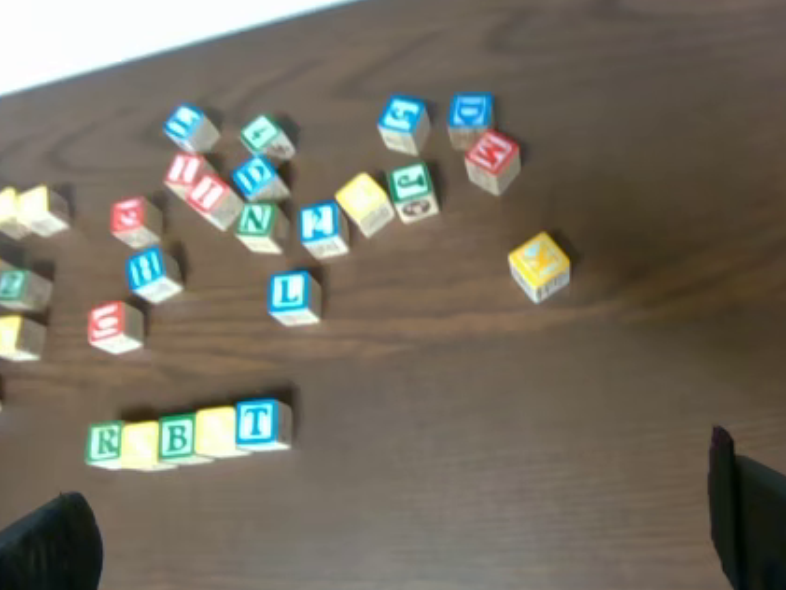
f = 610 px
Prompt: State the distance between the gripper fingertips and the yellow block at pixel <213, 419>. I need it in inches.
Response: Approximately 13.8 in.

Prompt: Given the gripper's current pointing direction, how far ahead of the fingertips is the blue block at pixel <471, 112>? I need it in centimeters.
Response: Approximately 40.5 cm.

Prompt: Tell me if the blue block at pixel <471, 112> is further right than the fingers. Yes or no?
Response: Yes.

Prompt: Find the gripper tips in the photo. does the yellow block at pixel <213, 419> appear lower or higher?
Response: Higher.

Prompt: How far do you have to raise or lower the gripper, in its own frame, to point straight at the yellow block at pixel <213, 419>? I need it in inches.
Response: Down 6.9 in.

